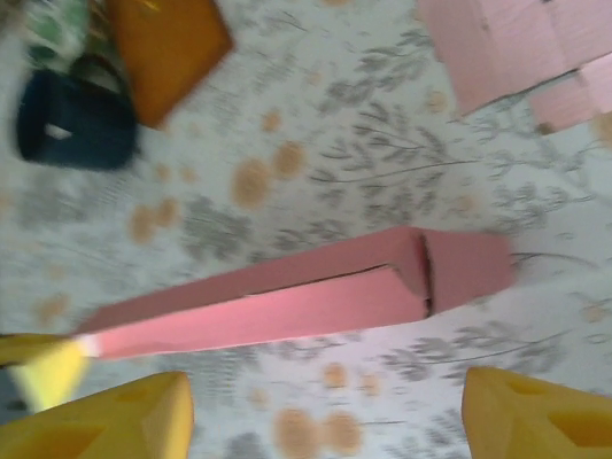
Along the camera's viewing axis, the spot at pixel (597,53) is 22 cm out.
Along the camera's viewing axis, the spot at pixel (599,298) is 22 cm out.
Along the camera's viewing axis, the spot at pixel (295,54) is 35 cm out.
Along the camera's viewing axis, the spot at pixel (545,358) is 24 cm out.
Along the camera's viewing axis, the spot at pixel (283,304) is 16 cm out.
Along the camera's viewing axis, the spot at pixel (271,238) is 35 cm out.
